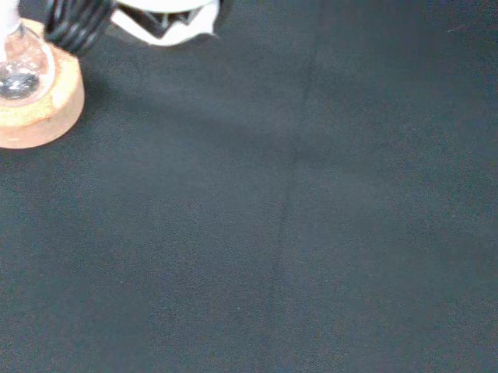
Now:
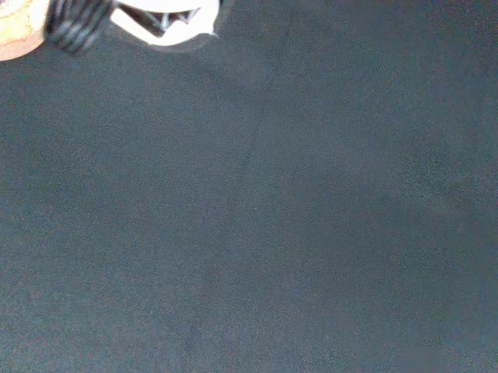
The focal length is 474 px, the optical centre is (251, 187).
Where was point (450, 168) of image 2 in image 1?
out of view
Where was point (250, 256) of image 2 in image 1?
[303, 317]
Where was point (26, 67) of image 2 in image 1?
[57, 150]
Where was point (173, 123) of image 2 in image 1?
[201, 184]
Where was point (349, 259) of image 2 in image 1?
[427, 313]
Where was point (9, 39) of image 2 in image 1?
[35, 119]
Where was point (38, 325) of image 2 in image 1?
out of view
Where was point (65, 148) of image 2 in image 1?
[96, 218]
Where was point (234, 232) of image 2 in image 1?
[281, 291]
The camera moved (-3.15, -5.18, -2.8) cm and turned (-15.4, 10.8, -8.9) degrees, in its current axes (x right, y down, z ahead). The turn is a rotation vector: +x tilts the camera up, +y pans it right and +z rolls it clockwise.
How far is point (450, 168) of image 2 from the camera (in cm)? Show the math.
Match in image 1: out of view, so can't triangulate
Depth ≈ 44.2 cm
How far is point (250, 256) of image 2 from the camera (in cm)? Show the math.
Match in image 1: (303, 317)
Lens distortion: small
Without the rotation = (303, 317) rotated by (15.4, -10.8, 8.9) degrees = (203, 186)
Parallax in y = 186 - 256 = -70 px
Pixels from centre = 186 - 187 = -1 px
Depth = (focal length × move down - pixels from centre × move ahead) / parallax = (474 × (-5.18) - (-1) × (-2.8)) / (-70) = (-2455.32 - 2.8) / (-70) = -2458.12 / (-70) = 35.1 cm
